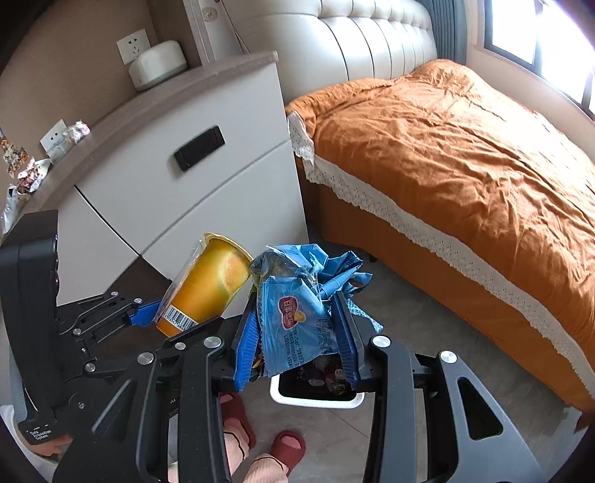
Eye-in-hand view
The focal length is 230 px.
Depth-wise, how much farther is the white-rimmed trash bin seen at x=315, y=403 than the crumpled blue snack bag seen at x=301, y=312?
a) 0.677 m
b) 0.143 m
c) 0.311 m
c) 0.311 m
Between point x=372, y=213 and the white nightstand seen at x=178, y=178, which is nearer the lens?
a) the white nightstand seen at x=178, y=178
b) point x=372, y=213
a) the white nightstand seen at x=178, y=178
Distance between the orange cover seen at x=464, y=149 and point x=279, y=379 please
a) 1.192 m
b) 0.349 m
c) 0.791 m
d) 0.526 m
c) 0.791 m
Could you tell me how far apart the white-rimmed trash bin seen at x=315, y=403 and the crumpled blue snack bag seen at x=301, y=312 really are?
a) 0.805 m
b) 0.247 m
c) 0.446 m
c) 0.446 m
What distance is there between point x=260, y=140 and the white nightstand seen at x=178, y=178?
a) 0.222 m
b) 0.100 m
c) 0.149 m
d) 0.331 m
c) 0.149 m
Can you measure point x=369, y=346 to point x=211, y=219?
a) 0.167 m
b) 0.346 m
b) 0.346 m
